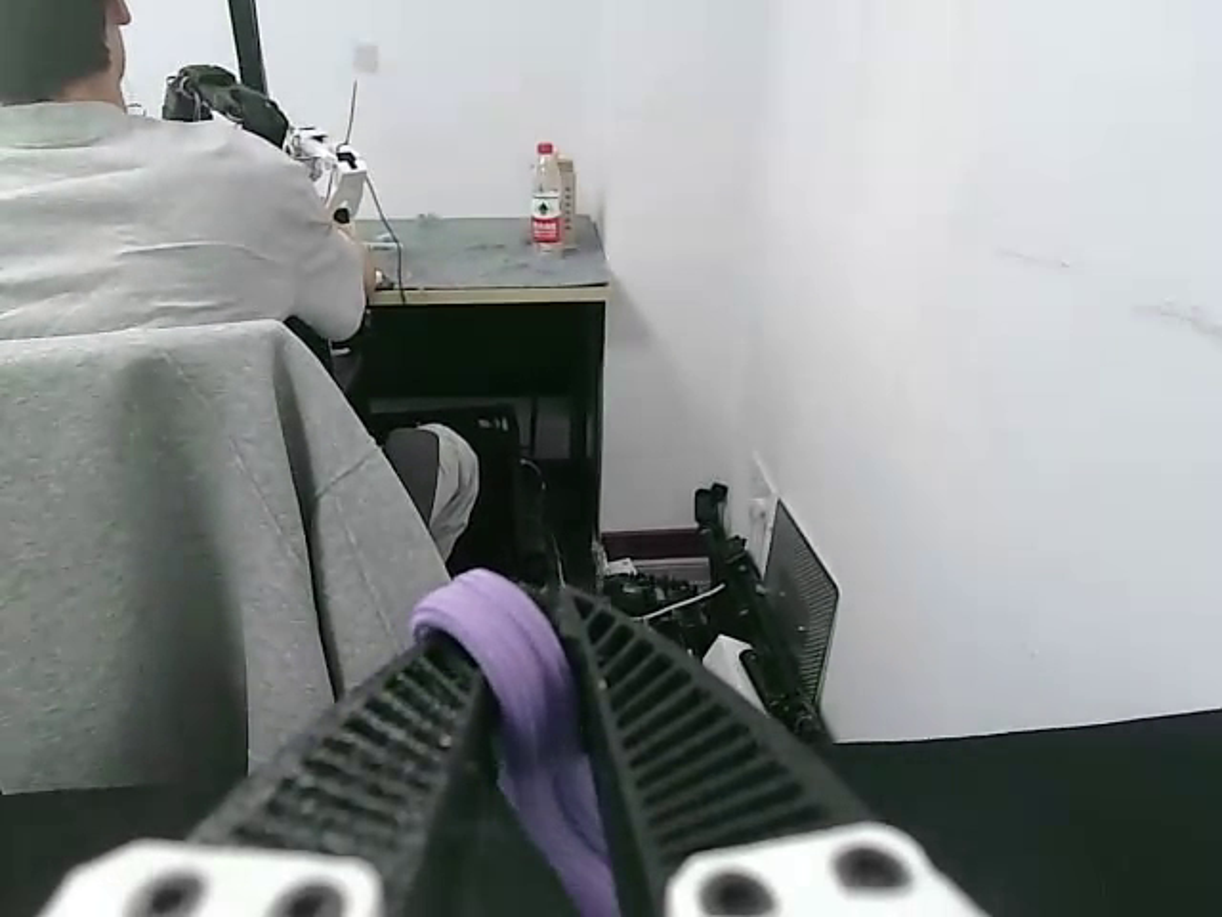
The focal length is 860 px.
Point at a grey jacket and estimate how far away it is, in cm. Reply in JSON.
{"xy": [218, 554], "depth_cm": 62.5}
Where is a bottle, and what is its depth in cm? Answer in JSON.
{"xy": [548, 190], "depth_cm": 170.6}
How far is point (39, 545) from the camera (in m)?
0.590
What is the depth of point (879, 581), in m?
1.111
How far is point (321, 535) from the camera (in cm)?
63.4
